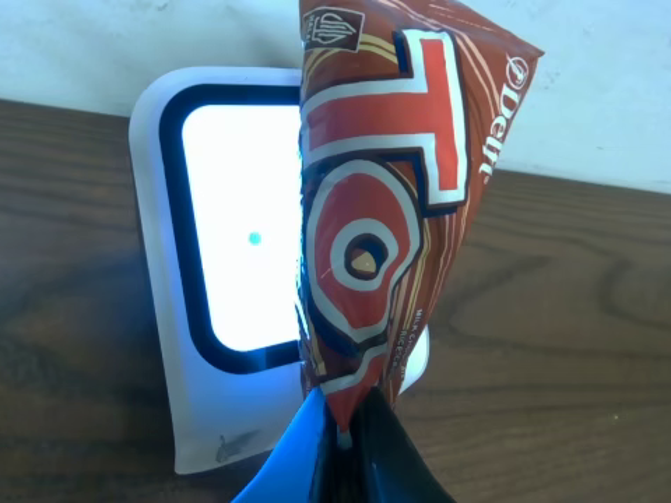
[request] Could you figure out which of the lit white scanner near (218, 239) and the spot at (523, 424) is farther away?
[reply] The spot at (523, 424)
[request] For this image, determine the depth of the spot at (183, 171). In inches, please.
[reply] 5.1 in
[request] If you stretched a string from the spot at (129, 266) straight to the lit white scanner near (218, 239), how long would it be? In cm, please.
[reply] 8.4 cm
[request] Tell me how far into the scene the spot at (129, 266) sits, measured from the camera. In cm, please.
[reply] 19.5 cm
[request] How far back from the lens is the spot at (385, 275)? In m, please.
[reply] 0.075 m
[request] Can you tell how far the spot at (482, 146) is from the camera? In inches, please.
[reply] 3.2 in
